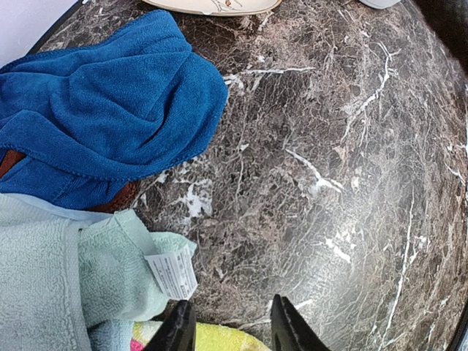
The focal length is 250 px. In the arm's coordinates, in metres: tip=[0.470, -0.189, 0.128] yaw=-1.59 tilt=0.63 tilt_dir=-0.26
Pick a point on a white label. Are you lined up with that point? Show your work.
White label: pixel (172, 270)
Where the gripper would land if it went straight down: (209, 267)
Error right in the image ≈ -0.026 m
Error up in the image ≈ 0.009 m
Image right, in the arm's axes = (cos(yaw), sin(yaw)) = (cos(-1.59), sin(-1.59)) = (-0.019, -1.000)
Image up, in the arm's axes = (-sin(yaw), cos(yaw)) = (1.000, -0.019)
Move = error right * image right + error up * image up = -0.026 * (-0.019, -1.000) + 0.009 * (1.000, -0.019) = (0.009, 0.026) m
Goal = tip + move = (0.470, -0.189) + (0.009, 0.026) = (0.479, -0.163) m
Length of the move = sqrt(0.009^2 + 0.026^2) = 0.028 m
Lined up (within 0.02 m)? 0.028 >= 0.02, so no
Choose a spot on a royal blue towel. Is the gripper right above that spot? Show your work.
Royal blue towel: pixel (101, 116)
Where the gripper would land if it went straight down: (209, 267)
Error right in the image ≈ -0.086 m
Error up in the image ≈ 0.112 m
Image right, in the arm's axes = (cos(yaw), sin(yaw)) = (cos(-1.59), sin(-1.59)) = (-0.019, -1.000)
Image up, in the arm's axes = (-sin(yaw), cos(yaw)) = (1.000, -0.019)
Move = error right * image right + error up * image up = -0.086 * (-0.019, -1.000) + 0.112 * (1.000, -0.019) = (0.114, 0.084) m
Goal = tip + move = (0.470, -0.189) + (0.114, 0.084) = (0.584, -0.105) m
Length of the move = sqrt(0.114^2 + 0.084^2) = 0.142 m
Lined up (within 0.02 m)? 0.142 >= 0.02, so no
